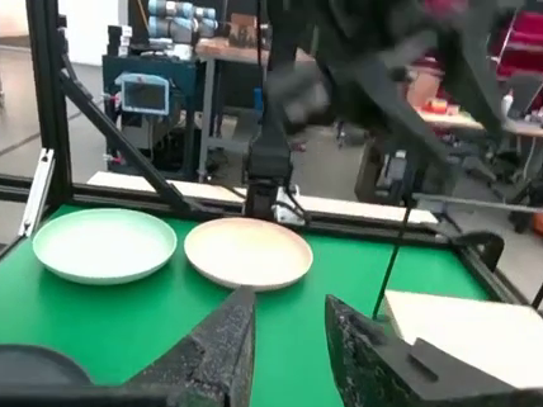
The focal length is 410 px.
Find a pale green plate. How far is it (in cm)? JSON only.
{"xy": [103, 246], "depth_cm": 59.6}
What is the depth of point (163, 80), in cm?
237.5
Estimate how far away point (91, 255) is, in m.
0.57
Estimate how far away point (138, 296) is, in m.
0.52
